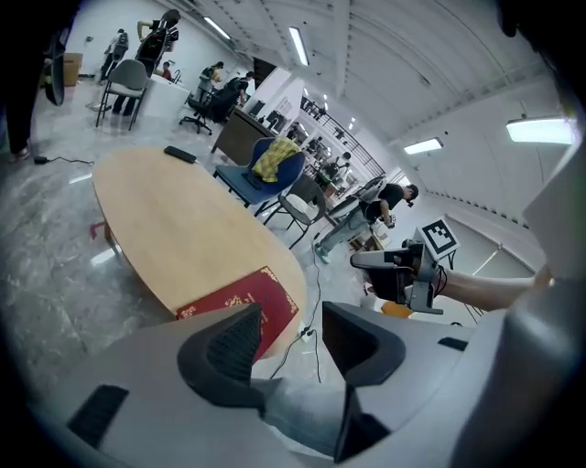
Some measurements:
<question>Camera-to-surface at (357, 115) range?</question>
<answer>9.2 feet</answer>
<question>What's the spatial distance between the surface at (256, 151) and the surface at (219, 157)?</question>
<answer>4.1 feet</answer>
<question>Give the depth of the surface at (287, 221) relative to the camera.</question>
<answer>6.1 feet</answer>
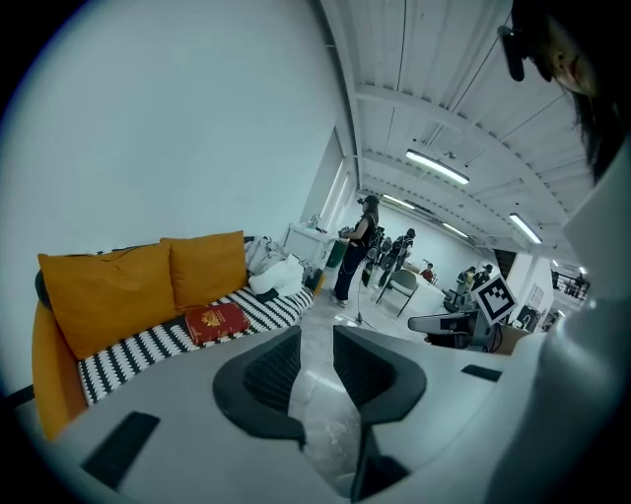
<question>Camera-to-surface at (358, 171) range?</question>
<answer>13.7 feet</answer>
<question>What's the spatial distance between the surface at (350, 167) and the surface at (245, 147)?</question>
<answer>12.1 feet</answer>
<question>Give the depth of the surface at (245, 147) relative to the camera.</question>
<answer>2.5 feet</answer>
